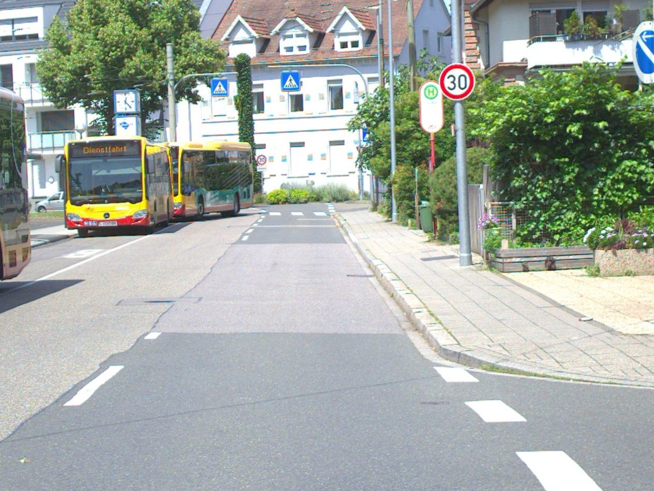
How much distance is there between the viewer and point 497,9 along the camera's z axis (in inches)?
2540

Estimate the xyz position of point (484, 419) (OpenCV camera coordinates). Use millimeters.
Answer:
(992, 1093, 11305)

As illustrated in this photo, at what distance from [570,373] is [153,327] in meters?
6.67

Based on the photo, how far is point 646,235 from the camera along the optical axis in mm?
25586

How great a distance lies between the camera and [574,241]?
28.4 m

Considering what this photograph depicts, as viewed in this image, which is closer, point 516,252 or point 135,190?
point 516,252

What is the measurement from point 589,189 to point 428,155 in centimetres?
2805

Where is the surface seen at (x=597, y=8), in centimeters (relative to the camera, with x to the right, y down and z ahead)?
(911, -792, 6004)

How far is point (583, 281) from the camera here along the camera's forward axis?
24288 millimetres

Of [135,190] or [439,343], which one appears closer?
[439,343]

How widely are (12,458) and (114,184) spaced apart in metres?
46.8

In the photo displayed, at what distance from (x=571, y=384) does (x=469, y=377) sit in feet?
3.07

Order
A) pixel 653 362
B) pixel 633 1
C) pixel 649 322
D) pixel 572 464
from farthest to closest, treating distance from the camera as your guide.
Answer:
1. pixel 633 1
2. pixel 649 322
3. pixel 653 362
4. pixel 572 464

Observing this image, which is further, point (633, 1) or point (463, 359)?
point (633, 1)

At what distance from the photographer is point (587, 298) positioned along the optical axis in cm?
2135

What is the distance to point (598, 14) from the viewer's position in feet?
197

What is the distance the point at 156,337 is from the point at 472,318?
11.3ft

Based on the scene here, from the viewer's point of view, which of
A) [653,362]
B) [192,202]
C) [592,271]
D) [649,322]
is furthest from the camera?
[192,202]

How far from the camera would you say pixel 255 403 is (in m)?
12.6

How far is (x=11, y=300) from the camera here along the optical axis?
82.9 feet

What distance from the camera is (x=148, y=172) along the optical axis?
54698 millimetres

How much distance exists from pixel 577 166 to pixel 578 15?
42.8 meters

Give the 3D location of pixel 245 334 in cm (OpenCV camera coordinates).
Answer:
(-87, 94, 1903)
